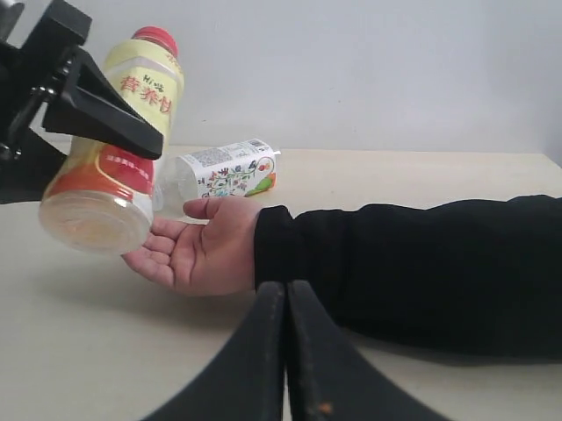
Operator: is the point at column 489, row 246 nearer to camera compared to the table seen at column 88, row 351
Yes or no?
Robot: yes
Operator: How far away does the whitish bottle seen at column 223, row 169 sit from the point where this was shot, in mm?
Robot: approximately 494 millimetres
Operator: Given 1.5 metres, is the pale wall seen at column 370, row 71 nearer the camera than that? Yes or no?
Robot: yes
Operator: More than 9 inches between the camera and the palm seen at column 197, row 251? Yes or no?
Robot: yes
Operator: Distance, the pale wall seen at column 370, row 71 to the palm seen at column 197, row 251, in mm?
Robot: approximately 408 millimetres
